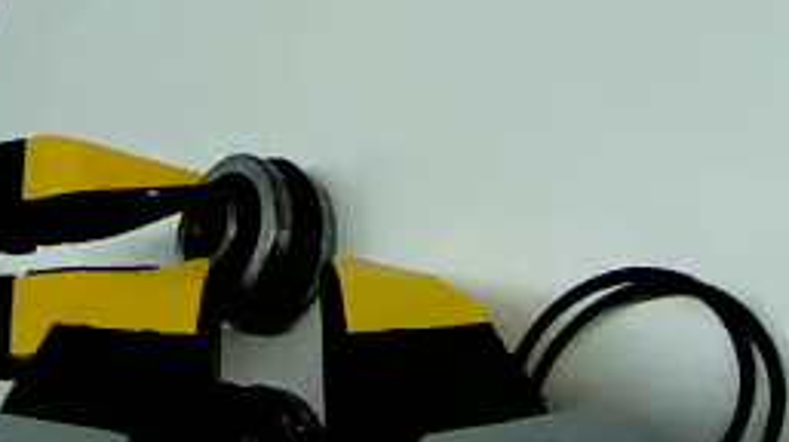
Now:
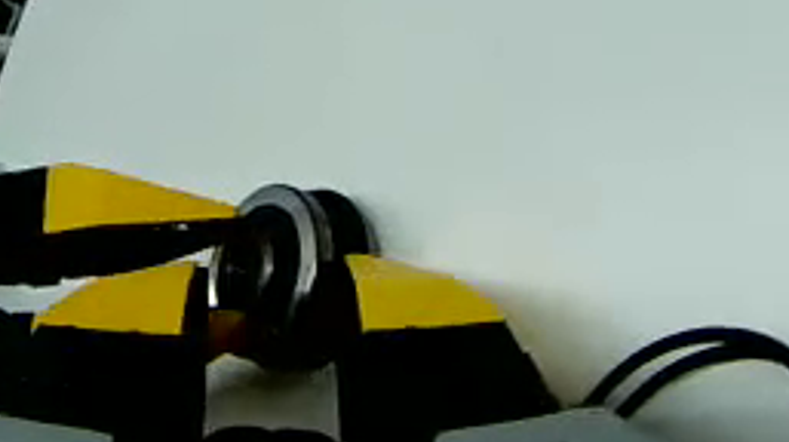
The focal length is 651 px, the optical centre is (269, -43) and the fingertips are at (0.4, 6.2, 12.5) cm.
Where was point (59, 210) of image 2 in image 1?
[38, 179]
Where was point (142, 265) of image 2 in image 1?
[116, 232]
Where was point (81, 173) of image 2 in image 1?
[58, 144]
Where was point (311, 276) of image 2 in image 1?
[272, 236]
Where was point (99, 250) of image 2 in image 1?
[74, 215]
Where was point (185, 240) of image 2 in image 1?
[156, 206]
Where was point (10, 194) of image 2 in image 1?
out of view
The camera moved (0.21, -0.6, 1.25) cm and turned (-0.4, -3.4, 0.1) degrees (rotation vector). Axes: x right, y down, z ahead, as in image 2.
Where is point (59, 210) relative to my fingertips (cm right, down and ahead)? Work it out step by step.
In image 1: (38, 179)
Lens distortion: too large to triangulate
Depth by eye ≈ 14.0 cm
Right of the camera ≈ -5.0 cm
Down from the camera ≈ 6.0 cm
Offset = (right, down, depth) - fingertips = (-5.0, 6.0, 14.0) - (0.4, 6.2, 12.5) = (-5.4, -0.2, 1.5) cm
Between the fingers? no
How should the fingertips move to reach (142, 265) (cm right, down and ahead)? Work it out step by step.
In image 1: (116, 232)
Lens distortion: too large to triangulate
Depth by eye ≈ 14.4 cm
Right of the camera ≈ -3.1 cm
Down from the camera ≈ 7.5 cm
Offset = (right, down, depth) - fingertips = (-3.1, 7.5, 14.4) - (0.4, 6.2, 12.5) = (-3.5, 1.3, 1.9) cm
Between the fingers? no
